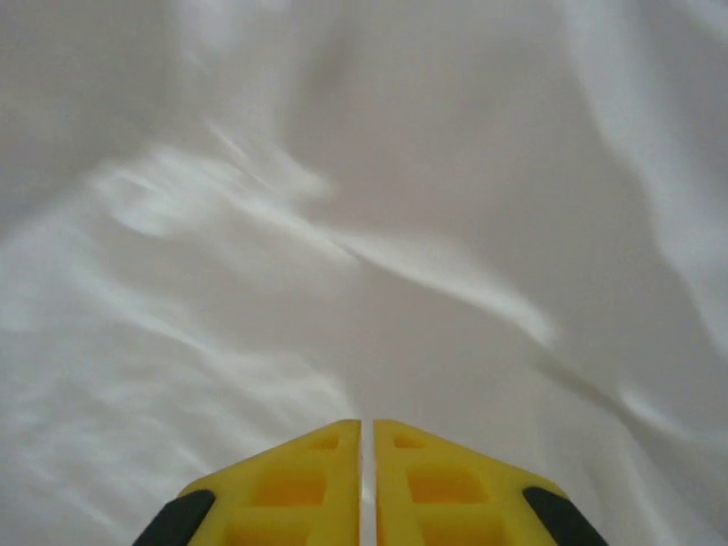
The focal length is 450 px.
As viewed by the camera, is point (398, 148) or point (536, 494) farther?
point (398, 148)

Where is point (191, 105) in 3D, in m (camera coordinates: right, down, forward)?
(-0.087, -0.088, 0.232)

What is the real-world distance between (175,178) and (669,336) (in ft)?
0.77

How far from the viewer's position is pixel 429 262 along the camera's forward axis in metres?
0.18

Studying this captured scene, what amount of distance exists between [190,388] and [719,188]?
25.1cm

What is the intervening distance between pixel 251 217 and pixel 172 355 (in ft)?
0.31

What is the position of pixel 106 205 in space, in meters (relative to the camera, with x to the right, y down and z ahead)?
(-0.151, -0.041, 0.266)

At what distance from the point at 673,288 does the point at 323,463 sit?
139 millimetres

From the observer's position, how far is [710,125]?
14.2 cm

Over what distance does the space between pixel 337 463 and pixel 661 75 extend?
16.0 centimetres

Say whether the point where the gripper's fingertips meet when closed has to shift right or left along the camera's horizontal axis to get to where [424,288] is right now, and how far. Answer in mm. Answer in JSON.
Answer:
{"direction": "right", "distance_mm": 26}

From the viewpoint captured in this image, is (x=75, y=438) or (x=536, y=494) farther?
(x=75, y=438)

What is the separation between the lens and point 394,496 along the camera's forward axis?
0.06m

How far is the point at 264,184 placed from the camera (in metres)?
0.22

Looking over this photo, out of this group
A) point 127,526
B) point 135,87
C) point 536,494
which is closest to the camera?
point 536,494

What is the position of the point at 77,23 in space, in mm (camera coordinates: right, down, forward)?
(-168, -150, 264)

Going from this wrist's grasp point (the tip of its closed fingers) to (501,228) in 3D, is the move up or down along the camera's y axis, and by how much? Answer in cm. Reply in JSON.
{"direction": "up", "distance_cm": 5.3}

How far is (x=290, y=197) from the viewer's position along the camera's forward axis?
0.691ft

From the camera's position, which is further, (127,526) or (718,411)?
(127,526)

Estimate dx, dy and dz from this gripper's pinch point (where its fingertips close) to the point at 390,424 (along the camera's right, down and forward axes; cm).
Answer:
(0.5, -0.6, -0.7)

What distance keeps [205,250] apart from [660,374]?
8.19 inches

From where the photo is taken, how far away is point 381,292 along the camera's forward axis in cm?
19.5

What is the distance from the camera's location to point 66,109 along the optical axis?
0.900 ft

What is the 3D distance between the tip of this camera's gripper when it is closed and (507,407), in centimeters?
10.2

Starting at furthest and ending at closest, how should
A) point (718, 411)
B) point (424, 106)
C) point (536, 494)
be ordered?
point (424, 106) → point (718, 411) → point (536, 494)

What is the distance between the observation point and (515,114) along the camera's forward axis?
16.6 cm

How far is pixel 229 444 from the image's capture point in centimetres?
23.8
